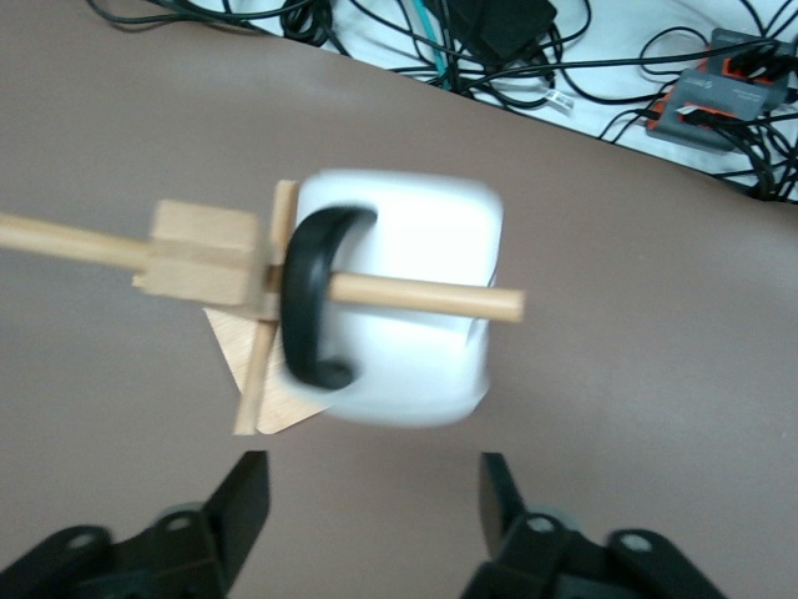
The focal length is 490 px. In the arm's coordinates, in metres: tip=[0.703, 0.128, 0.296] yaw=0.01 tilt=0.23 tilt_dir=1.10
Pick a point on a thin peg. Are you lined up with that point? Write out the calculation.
Thin peg: pixel (430, 297)
Where the gripper would land: (359, 408)
Offset right in the image ~ 0.017 m
Offset up in the image ~ 0.061 m
Image right, in the arm's axes = (cos(yaw), sin(yaw)) = (cos(0.01), sin(0.01)) = (1.000, 0.010)
Image up, in the arm's axes = (-sin(yaw), cos(yaw)) = (-0.010, 1.000)
Move = offset right * image right + offset up * image up = 0.017 * (1.000, 0.010) + 0.061 * (-0.010, 1.000) = (0.016, 0.061) m
New position = tip + move = (0.703, 0.128) + (0.016, 0.061) = (0.719, 0.189) m
Distance to move = sqrt(0.016**2 + 0.061**2) = 0.063 m
Lined up (within 0.02 m)? 0.063 >= 0.02, so no
